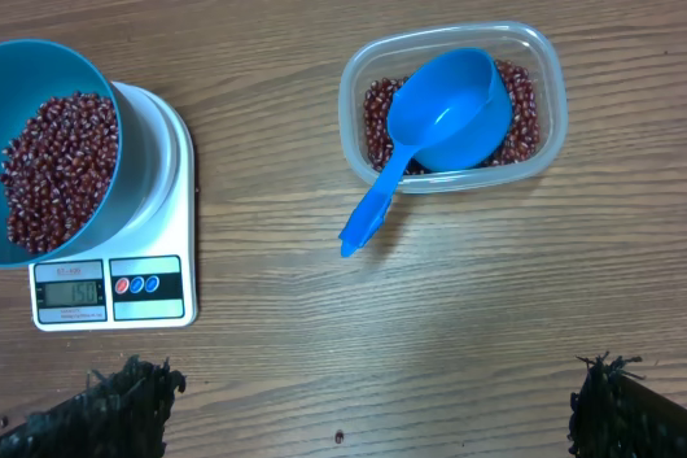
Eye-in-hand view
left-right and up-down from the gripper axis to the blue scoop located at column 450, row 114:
6 cm to the right, 2 cm up
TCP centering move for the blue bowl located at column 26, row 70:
28 cm to the left, 5 cm up
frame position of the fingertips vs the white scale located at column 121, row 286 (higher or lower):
lower
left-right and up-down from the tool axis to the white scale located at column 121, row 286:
23 cm to the left, 13 cm down
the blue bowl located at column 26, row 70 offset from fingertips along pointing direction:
28 cm
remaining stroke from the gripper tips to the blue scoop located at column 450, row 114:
28 cm
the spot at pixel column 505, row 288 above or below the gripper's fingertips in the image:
above
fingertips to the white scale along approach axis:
24 cm
